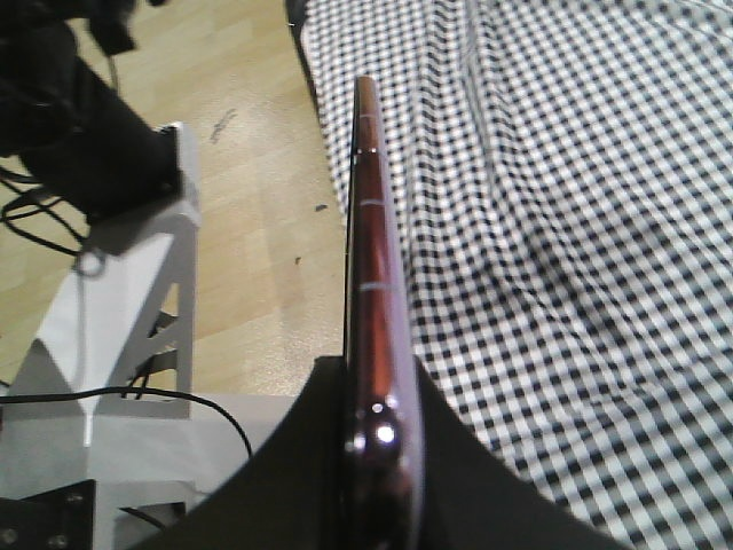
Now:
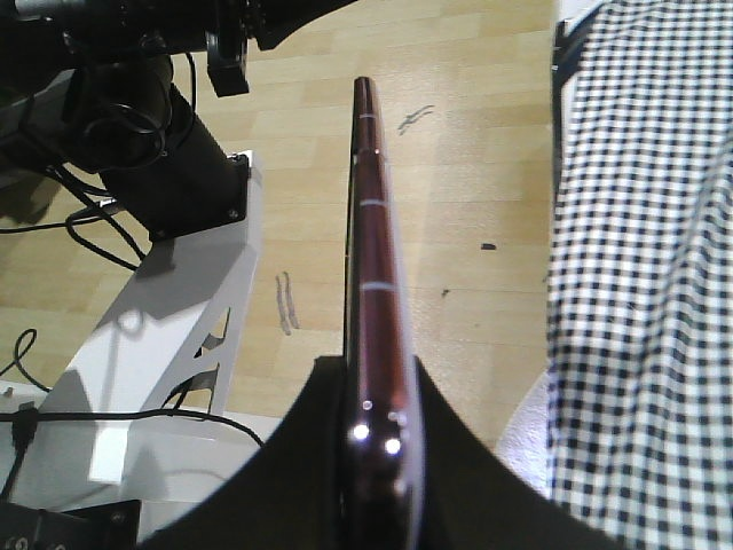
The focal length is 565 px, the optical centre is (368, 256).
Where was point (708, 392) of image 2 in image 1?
[457, 213]
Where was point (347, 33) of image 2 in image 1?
[136, 73]
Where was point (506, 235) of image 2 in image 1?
[329, 194]
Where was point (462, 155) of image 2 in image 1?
[274, 141]
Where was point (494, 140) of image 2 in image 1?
[297, 119]
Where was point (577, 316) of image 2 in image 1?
hidden
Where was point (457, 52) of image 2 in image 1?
[241, 56]
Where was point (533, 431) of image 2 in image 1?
hidden
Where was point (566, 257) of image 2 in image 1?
[338, 163]
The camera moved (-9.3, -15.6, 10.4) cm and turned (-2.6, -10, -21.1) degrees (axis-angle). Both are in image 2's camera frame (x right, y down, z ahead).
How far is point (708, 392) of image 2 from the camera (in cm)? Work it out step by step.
Same point in image 1: (457, 213)
Lens distortion: small
With the camera's turn undone = (457, 213) rotated by (2.6, 10, 21.1) degrees = (575, 240)
Parallax in y = 240 - 392 = -152 px
Pixels from centre = 240 - 256 = -16 px
Depth = (focal length * move down - pixels from centre * move ahead) / parallax = (565 * (-15.6) - (-16) * 10.4) / (-152) = (-8814 - (-166.4)) / (-152) = -8647.6 / (-152) = 56.9 cm
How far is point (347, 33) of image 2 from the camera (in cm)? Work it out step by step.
Same point in image 1: (136, 73)
Lens distortion: small
With the camera's turn undone = (136, 73) rotated by (2.6, 10, 21.1) degrees = (322, 1)
Parallax in y = 1 - 33 = -32 px
Pixels from centre = 1 - 256 = -255 px
Depth = (focal length * move down - pixels from centre * move ahead) / parallax = (565 * (-15.6) - (-255) * 10.4) / (-32) = (-8814 - (-2652)) / (-32) = -6162 / (-32) = 192.6 cm
